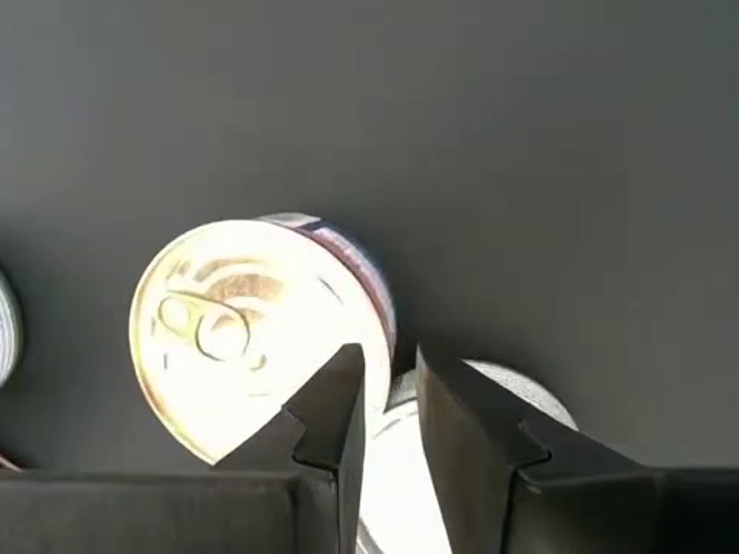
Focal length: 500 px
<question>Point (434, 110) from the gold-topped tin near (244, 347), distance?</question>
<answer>Roughly 3.9 inches in a straight line.</answer>
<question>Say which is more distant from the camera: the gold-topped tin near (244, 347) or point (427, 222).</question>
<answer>point (427, 222)</answer>
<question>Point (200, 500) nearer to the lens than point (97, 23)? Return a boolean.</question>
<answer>True</answer>
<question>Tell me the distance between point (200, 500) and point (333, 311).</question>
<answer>approx 4.4 inches</answer>
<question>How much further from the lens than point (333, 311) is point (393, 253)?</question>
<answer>The gap is 1.4 inches.</answer>
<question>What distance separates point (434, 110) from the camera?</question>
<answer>Estimated at 6.6 inches.</answer>
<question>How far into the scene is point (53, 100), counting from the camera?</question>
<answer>I'd say 7.6 inches.</answer>
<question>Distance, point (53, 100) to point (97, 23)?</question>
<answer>roughly 1.4 inches</answer>
